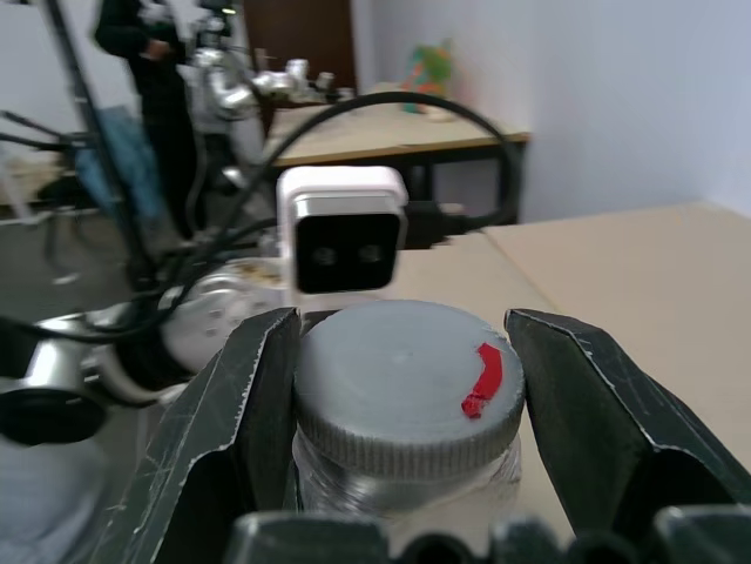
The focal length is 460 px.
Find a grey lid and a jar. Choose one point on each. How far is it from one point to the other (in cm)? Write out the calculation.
Grey lid: at (390, 369), depth ≈ 8.8 cm
Jar: at (411, 387), depth ≈ 8.4 cm
Offset in the image plane ≈ 0.4 cm
Depth offset = 8.8 − 8.4 = 0.4 cm
Straight-line distance = √(offset in the image plane² + depth offset²) = √(0.4² + 0.4²) = 0.6 cm
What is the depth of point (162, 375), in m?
0.275
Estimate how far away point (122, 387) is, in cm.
27.2
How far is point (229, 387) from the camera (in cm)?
6.6
